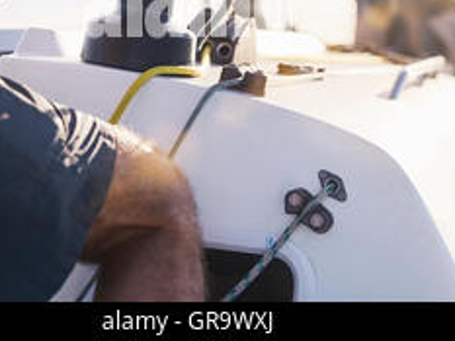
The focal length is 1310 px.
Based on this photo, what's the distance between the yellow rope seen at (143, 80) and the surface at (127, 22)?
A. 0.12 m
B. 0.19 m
A
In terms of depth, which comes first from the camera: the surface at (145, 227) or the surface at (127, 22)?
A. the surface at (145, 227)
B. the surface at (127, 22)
A
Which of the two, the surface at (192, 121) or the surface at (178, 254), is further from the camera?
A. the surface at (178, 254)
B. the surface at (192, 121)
B
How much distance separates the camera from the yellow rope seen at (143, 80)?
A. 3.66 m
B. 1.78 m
B
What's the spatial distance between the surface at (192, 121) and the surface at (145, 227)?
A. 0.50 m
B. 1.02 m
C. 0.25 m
C
